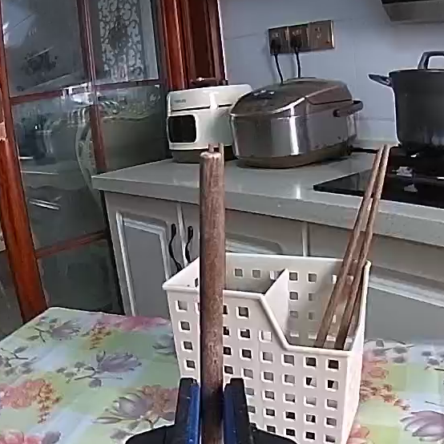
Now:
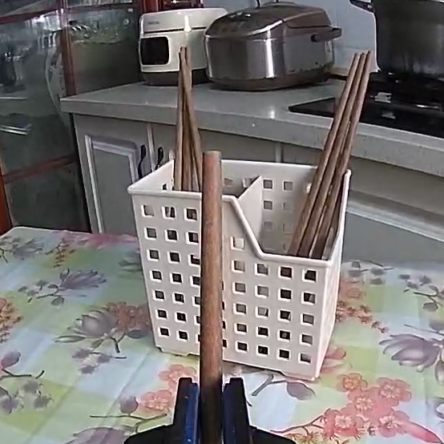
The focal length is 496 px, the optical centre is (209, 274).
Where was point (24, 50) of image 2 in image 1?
[54, 123]
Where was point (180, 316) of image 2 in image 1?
hidden
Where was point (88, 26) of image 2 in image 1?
[116, 102]
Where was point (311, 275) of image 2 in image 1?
[334, 364]
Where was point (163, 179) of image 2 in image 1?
[194, 274]
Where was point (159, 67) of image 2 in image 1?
[187, 145]
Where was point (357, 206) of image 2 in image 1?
[381, 282]
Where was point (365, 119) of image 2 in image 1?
[387, 196]
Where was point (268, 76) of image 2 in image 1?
[293, 153]
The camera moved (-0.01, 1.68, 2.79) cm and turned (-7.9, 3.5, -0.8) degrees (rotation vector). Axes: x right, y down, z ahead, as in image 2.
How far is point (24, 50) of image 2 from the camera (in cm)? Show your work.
In image 1: (54, 123)
Lens distortion: too large to triangulate
Depth by eye ≈ 135.3 cm
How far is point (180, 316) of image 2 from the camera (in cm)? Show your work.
In image 1: hidden, so can't triangulate
Depth by eye ≈ 39.0 cm
